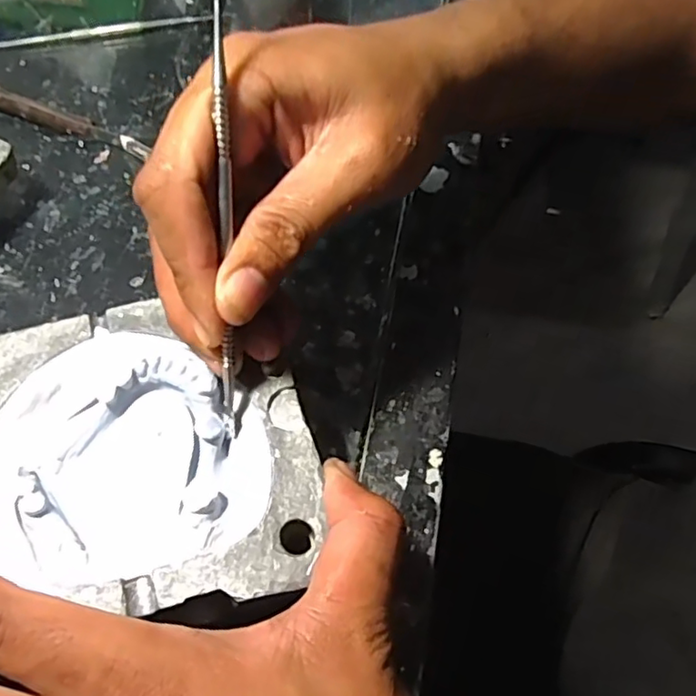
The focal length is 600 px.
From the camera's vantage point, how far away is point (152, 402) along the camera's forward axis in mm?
208

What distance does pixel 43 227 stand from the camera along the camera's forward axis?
0.993 feet

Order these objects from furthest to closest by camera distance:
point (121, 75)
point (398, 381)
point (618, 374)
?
point (618, 374) > point (121, 75) > point (398, 381)

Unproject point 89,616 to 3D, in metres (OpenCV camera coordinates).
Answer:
(-0.066, 0.069, 0.145)

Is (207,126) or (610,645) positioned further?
(610,645)

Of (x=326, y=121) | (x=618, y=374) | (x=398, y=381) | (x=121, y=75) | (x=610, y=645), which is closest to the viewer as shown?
(x=326, y=121)

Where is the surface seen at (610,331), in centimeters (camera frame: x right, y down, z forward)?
(52.2, -3.0, 128.6)

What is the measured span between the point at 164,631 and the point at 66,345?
0.370 ft

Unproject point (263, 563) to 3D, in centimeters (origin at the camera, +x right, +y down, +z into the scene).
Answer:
(-2.6, 6.5, 17.7)

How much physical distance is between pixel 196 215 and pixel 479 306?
44.74 inches

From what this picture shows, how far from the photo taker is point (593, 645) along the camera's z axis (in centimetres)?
33.6

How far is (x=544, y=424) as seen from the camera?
4.134ft

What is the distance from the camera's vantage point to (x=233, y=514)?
188 mm

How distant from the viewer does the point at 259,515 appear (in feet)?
0.607

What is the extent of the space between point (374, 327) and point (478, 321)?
1.007 m

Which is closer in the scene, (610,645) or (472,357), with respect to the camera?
(610,645)

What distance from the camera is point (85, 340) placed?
0.213 metres

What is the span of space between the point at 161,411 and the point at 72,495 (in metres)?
0.040

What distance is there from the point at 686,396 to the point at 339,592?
4.012ft

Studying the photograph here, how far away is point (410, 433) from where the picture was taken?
250mm

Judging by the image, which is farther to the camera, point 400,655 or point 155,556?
point 400,655

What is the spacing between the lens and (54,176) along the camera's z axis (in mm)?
323

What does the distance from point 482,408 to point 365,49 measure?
112.9cm
